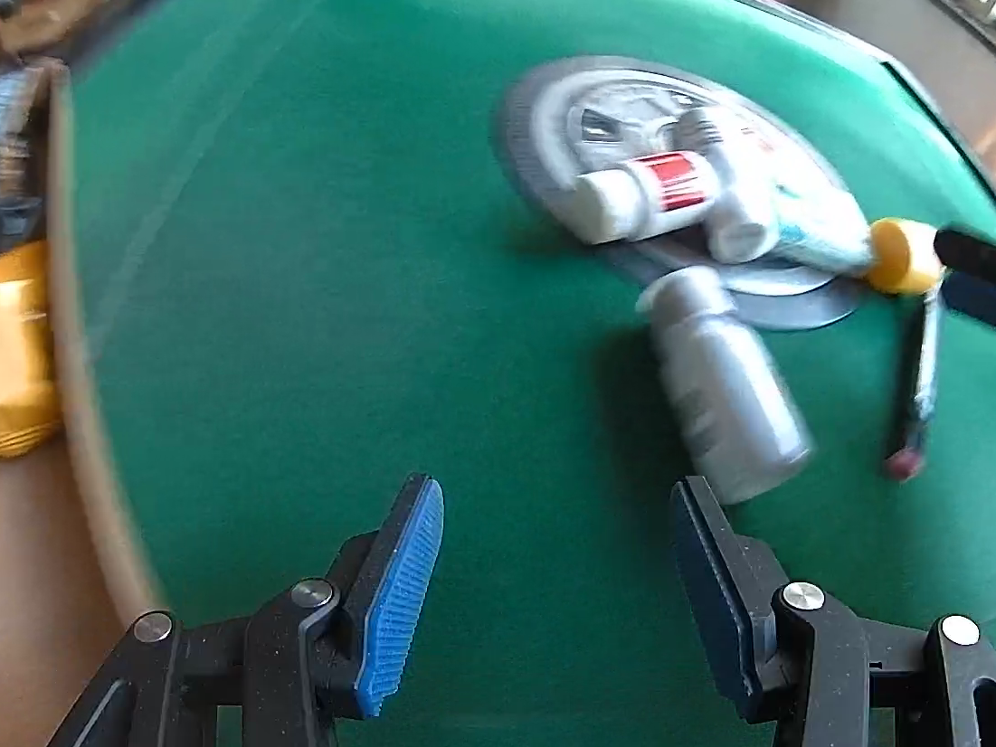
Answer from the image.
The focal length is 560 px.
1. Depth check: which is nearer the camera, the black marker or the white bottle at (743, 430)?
The white bottle.
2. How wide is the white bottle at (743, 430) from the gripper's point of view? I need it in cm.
3.8 cm.
